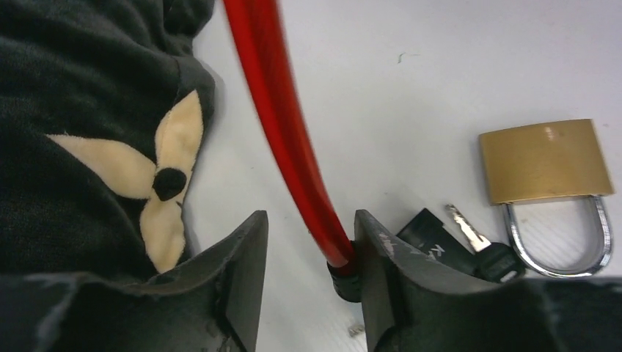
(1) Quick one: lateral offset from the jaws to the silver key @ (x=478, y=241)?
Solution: right by 11.1 cm
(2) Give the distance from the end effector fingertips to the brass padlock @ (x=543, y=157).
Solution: 15.7 cm
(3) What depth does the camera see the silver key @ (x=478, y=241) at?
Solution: 21.0 cm
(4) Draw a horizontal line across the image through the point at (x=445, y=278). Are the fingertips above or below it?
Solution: above
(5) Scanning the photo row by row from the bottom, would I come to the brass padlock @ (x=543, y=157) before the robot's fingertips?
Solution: no
